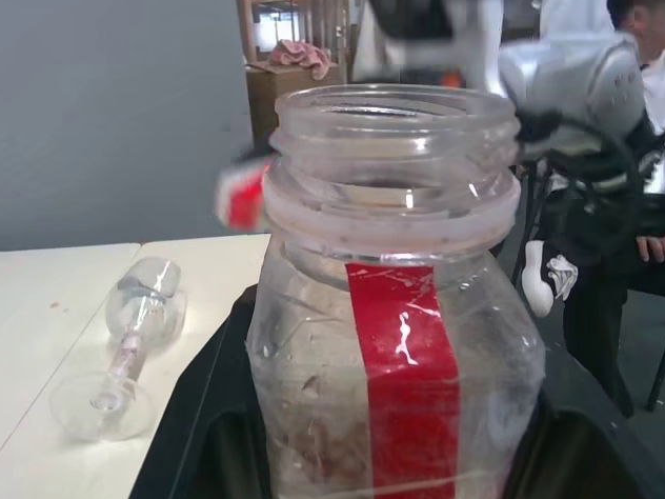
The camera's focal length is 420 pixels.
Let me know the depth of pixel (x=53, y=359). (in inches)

15.1 inches, roughly.

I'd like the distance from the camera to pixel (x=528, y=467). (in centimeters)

About 6.3 centimeters.

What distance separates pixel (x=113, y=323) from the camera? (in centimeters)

Close to 37.6 centimeters.

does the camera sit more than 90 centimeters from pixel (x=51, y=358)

nope

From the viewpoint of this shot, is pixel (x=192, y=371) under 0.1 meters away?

yep

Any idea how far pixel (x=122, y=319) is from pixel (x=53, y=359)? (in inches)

Close to 3.3 inches.

